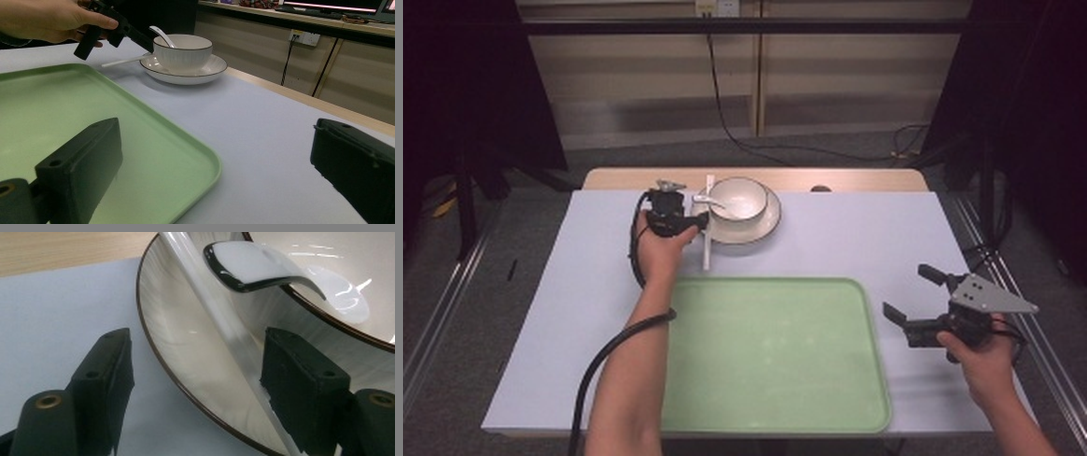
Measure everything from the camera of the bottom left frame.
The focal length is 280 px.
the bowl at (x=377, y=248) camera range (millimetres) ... 155
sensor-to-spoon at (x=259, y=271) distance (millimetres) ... 75
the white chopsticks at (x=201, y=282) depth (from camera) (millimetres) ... 123
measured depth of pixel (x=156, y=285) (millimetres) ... 155
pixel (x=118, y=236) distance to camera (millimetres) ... 239
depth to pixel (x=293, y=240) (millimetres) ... 157
